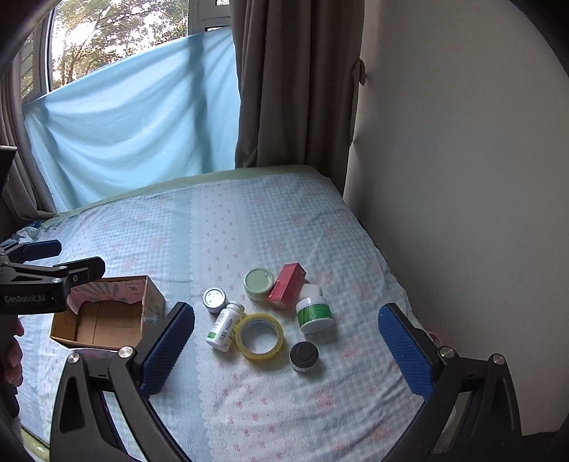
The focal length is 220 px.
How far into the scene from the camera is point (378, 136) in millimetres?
670

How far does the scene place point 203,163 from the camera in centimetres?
100.8

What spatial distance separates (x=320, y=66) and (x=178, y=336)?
2.972 feet

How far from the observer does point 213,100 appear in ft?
2.587

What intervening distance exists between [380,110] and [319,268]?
1.959 feet

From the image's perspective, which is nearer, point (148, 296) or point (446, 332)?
point (148, 296)

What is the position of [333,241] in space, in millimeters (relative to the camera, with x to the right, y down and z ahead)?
(138, -6, 604)

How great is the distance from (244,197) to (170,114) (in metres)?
0.583

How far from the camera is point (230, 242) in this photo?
593 mm

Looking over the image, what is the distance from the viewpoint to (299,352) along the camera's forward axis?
0.368m

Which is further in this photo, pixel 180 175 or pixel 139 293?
pixel 180 175

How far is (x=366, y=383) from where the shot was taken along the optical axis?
0.348 metres

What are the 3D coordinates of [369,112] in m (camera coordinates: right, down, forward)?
(0.322, -0.500, 0.673)

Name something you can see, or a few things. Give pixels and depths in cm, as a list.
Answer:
- blue cloth (135,117): 71.1 cm
- wall (462,178): 38.6 cm
- open cardboard box (107,320): 39.9 cm
- bed (249,220): 65.1 cm

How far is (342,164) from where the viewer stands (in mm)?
896

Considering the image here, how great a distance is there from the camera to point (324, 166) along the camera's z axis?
0.957 m

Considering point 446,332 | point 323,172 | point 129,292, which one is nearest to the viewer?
point 129,292

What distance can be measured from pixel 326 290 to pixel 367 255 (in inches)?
6.72
